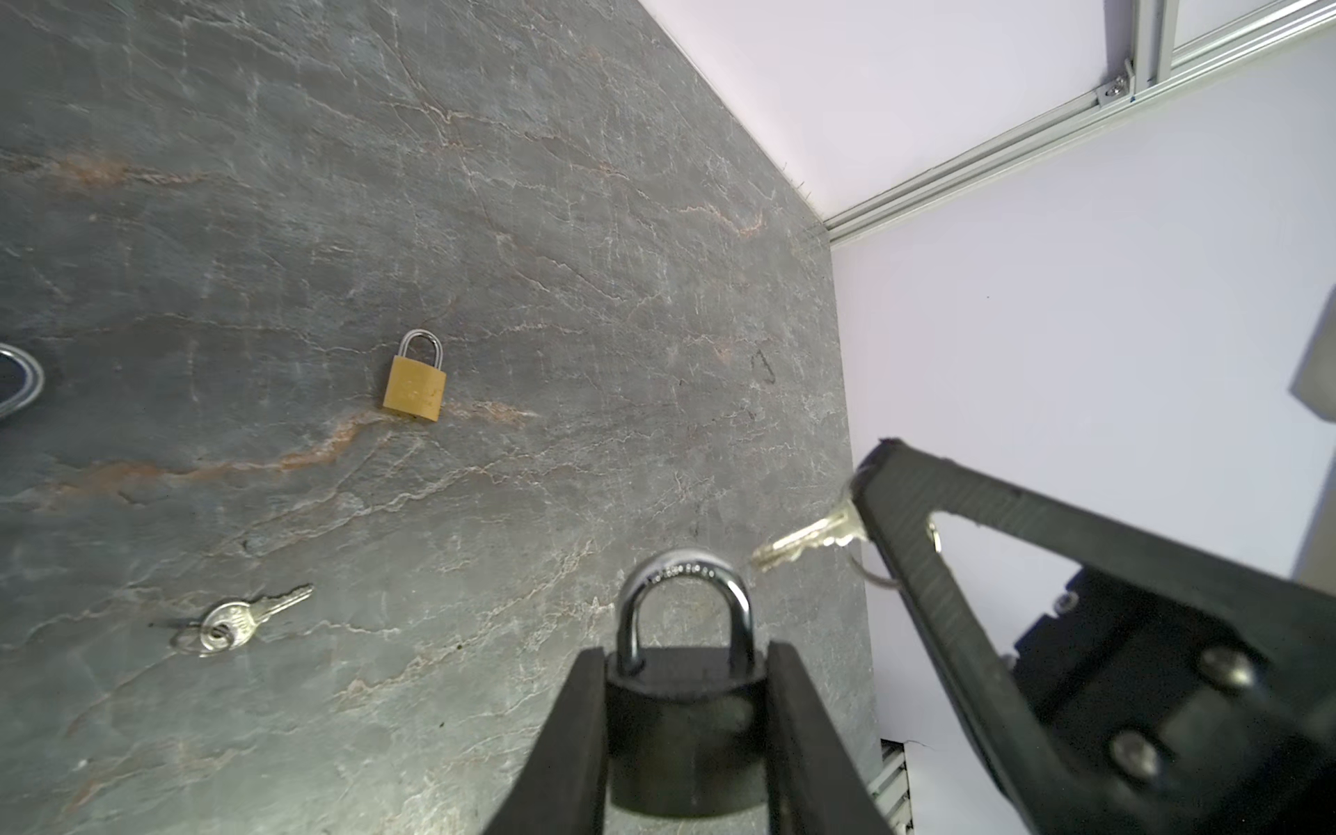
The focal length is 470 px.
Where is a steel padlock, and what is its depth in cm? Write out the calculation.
Position in the image: (684, 694)
Edge pixels: (606, 683), (764, 682)
Size in the image = √((764 - 606)² + (683 - 682)²) = 158 px
Physical size ≈ 2.8 cm
Depth = focal length · physical size / size in the image = 470 · 2.8 / 158 = 8.3 cm
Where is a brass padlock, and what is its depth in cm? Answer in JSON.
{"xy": [415, 390], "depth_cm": 22.1}
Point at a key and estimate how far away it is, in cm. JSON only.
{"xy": [234, 618], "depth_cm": 16.8}
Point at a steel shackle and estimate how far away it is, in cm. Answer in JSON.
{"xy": [675, 563], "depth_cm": 8.9}
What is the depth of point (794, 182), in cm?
72.3
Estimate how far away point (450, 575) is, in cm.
22.8
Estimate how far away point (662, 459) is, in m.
0.36
